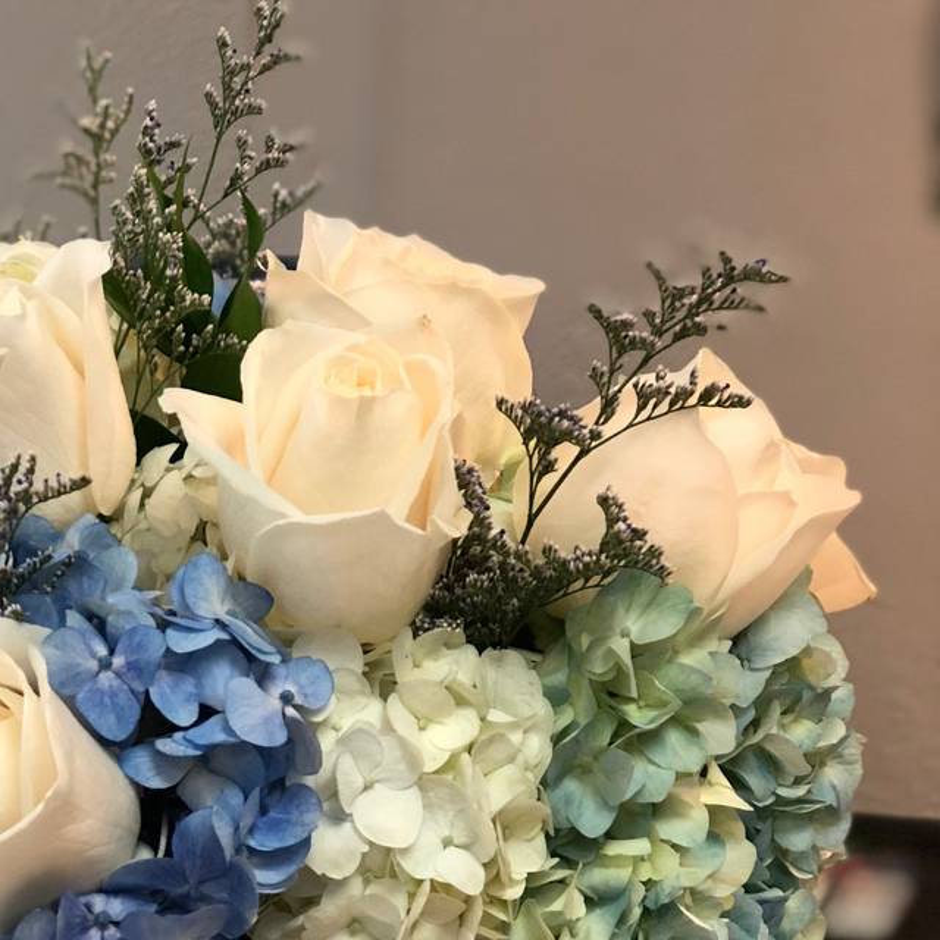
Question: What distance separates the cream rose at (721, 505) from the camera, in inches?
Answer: 13.1 in

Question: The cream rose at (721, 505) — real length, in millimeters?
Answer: 63 mm

